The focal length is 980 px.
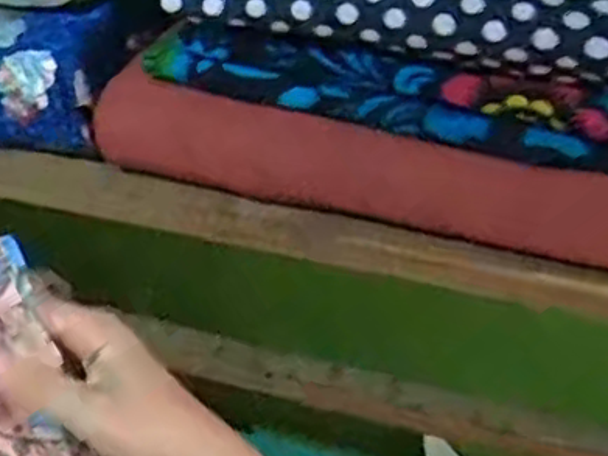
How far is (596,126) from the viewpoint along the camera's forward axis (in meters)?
0.517

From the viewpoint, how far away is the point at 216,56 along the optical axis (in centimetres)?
55.7

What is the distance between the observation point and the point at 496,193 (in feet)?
1.764

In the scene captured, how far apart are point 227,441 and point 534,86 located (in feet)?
0.775

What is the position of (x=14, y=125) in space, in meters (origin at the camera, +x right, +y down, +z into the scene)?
(-0.179, -0.063, 0.592)

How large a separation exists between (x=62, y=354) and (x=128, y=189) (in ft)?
0.565

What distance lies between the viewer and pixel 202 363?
0.867 m

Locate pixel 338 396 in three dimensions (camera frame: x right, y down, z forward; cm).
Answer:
(2.7, 13.6, 80.6)

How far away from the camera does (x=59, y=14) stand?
1.949 ft

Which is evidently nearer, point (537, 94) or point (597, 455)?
point (537, 94)

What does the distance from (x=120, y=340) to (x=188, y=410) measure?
44 mm

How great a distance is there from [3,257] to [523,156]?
0.904 feet

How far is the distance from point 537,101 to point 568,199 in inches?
2.12

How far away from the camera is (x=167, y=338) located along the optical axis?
34.08 inches

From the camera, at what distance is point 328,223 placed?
21.36 inches

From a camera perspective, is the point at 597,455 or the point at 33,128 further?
the point at 597,455

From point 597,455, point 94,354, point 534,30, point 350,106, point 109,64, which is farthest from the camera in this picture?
point 597,455

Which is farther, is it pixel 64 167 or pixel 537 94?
pixel 64 167

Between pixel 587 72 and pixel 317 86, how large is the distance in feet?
0.459

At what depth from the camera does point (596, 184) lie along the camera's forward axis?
0.512m

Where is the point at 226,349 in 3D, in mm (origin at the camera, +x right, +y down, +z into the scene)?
(-70, 108, 874)

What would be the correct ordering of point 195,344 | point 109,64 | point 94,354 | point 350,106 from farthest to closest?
point 195,344 → point 109,64 → point 350,106 → point 94,354

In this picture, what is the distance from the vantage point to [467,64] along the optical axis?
504 mm
